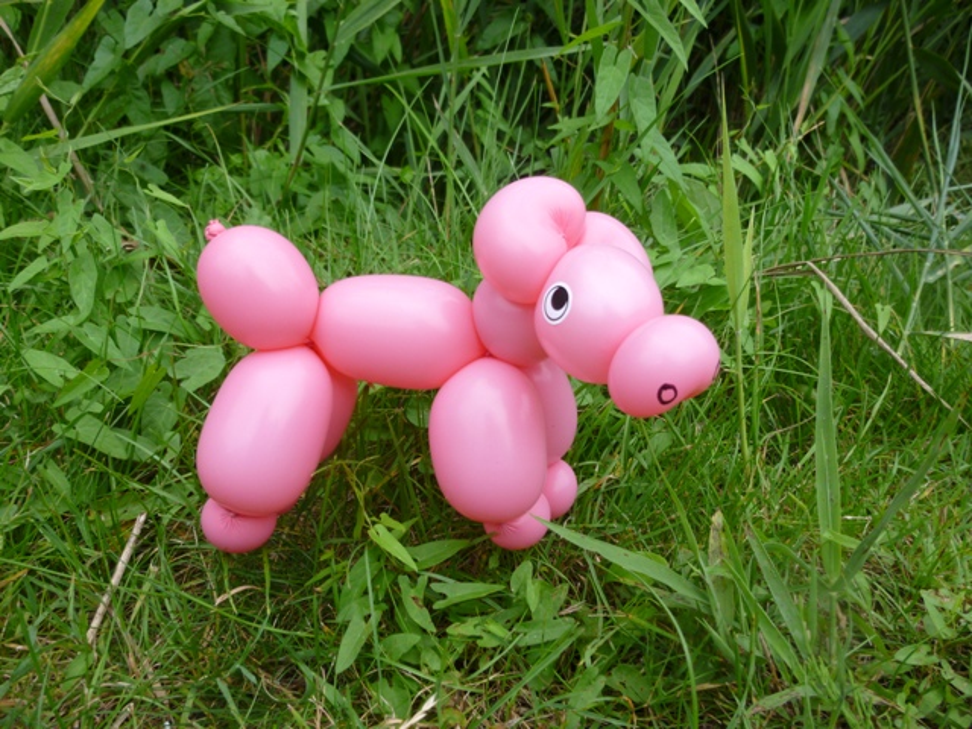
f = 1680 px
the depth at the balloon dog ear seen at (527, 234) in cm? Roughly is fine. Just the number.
80
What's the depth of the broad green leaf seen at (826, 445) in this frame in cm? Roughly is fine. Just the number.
83
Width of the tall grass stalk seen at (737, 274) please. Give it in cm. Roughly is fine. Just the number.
1
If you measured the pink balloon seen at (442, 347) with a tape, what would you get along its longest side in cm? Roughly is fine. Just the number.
24
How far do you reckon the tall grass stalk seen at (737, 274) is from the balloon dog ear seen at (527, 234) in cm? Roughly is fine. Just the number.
12
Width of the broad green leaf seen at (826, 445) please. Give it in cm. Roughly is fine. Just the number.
1
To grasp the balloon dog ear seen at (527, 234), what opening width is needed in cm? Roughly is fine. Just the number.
6
